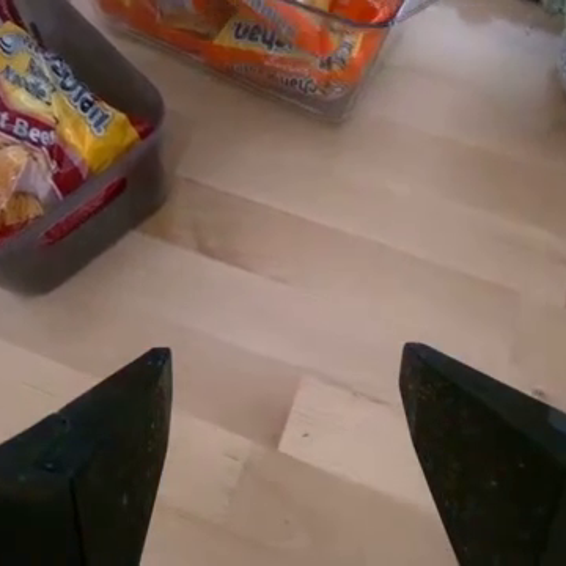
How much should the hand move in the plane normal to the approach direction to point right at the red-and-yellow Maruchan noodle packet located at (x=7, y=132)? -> Shift 5.4 inches to the left and 1.3 inches up.
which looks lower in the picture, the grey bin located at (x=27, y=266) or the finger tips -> In the picture, the finger tips appear lower than the grey bin located at (x=27, y=266).
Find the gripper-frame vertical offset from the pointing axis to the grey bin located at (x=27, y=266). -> The TCP, moving up or down in the gripper's frame to center on the grey bin located at (x=27, y=266), needs to go 1.4 inches down.
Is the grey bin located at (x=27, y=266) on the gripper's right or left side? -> Going by the photo, left.
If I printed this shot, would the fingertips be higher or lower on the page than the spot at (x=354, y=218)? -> The fingertips are lower in the shot.
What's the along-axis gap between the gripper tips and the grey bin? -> About 6.7 inches.
